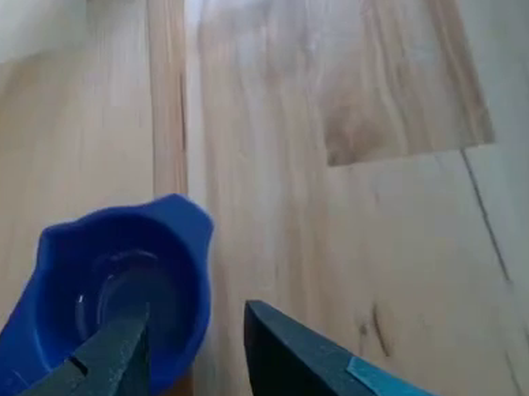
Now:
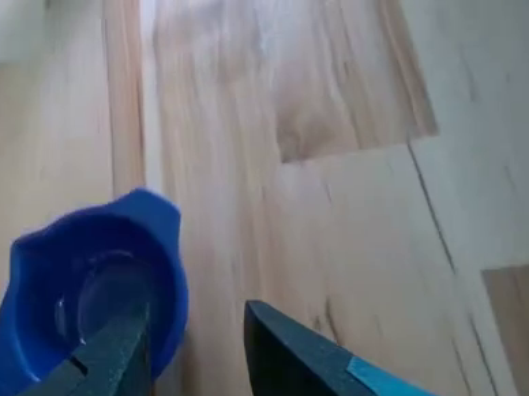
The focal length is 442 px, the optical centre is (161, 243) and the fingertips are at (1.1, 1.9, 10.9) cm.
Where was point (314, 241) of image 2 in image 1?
[361, 246]
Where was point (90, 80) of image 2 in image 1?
[132, 73]
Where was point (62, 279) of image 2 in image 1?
[86, 273]
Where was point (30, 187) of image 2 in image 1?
[67, 178]
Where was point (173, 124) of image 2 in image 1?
[217, 121]
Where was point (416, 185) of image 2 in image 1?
[470, 193]
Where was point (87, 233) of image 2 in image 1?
[115, 231]
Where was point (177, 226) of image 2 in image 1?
[208, 231]
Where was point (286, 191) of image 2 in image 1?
[333, 194]
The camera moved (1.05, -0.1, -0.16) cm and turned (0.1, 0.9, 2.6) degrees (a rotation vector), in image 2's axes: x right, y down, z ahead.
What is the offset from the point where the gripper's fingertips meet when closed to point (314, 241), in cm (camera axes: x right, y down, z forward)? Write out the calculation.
In image 1: (361, 246)
Lens distortion: small
Without the rotation = (361, 246) rotated by (-0.1, -0.9, -2.6) degrees = (353, 238)
Shift in x = 353 - 314 = 39 px
Pixels from centre = 353 - 161 = 192 px
Depth = (focal length * move right - pixels from centre * move ahead) / shift = (442 * 1.05 - 192 * (-0.16)) / 39 = (464.1 - (-30.72)) / 39 = 494.82 / 39 = 12.7 cm
Right of the camera = (x - centre x) * depth / focal length = (314 - 161) * 12.7 / 442 = 4.4 cm
Down from the camera = (y - centre y) * depth / focal length = (241 - 243) * 12.7 / 442 = -0.1 cm
Offset = (right, down, depth) - fingertips = (4.4, -0.1, 12.7) - (1.1, 1.9, 10.9) = (3.3, -2.0, 1.8) cm
If I closed now, would that point be between the fingertips? no
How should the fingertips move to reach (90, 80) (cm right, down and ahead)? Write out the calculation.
In image 1: (132, 73)
Lens distortion: small
Without the rotation = (132, 73) rotated by (-0.1, -0.9, -2.6) degrees = (117, 75)
Shift in x = 117 - 90 = 27 px
Pixels from centre = 117 - 161 = -44 px
Depth = (focal length * move right - pixels from centre * move ahead) / shift = (442 * 1.05 - (-44) * (-0.16)) / 27 = (464.1 - 7.04) / 27 = 457.06 / 27 = 16.9 cm
Right of the camera = (x - centre x) * depth / focal length = (90 - 161) * 16.9 / 442 = -2.7 cm
Down from the camera = (y - centre y) * depth / focal length = (80 - 243) * 16.9 / 442 = -6.2 cm
Offset = (right, down, depth) - fingertips = (-2.7, -6.2, 16.9) - (1.1, 1.9, 10.9) = (-3.8, -8.1, 6.0) cm
If I closed now, would that point be between the fingertips? no
